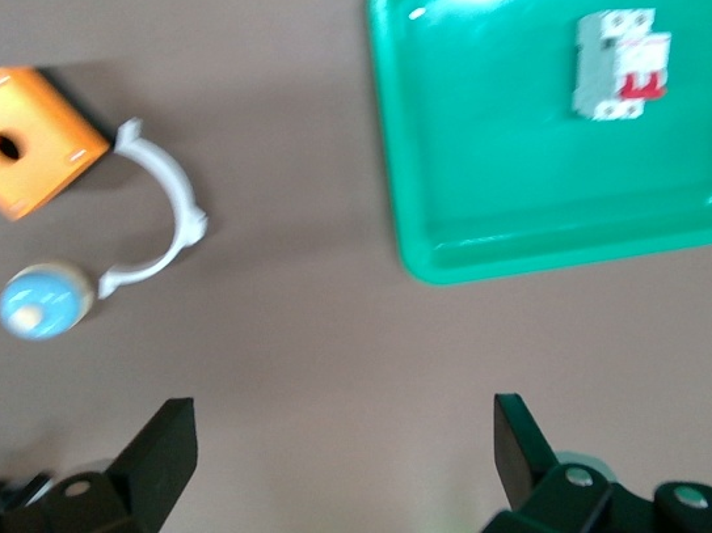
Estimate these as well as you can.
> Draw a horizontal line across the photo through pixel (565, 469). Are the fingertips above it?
Yes
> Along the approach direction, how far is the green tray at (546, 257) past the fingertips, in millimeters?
280 mm
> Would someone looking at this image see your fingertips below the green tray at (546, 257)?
Yes
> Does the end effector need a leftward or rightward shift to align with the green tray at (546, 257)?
Right
